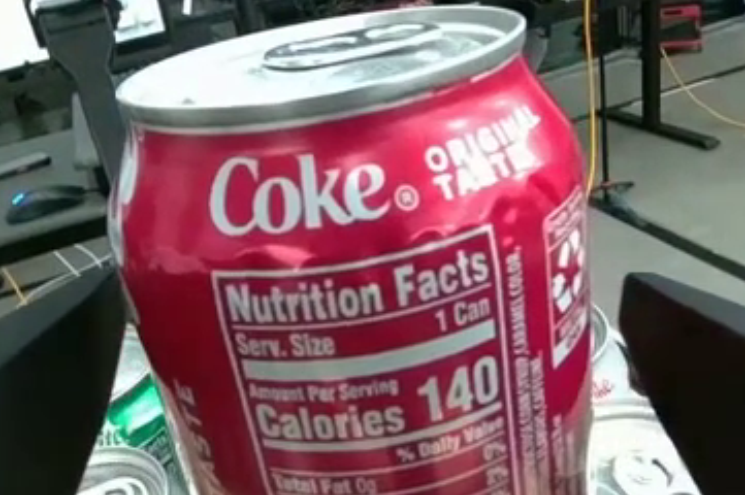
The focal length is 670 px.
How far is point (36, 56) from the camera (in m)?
3.071
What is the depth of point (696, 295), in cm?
9.4
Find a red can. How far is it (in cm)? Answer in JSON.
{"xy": [347, 205], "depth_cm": 6.4}
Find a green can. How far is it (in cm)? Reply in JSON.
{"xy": [137, 430], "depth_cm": 21.9}
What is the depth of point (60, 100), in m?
3.262
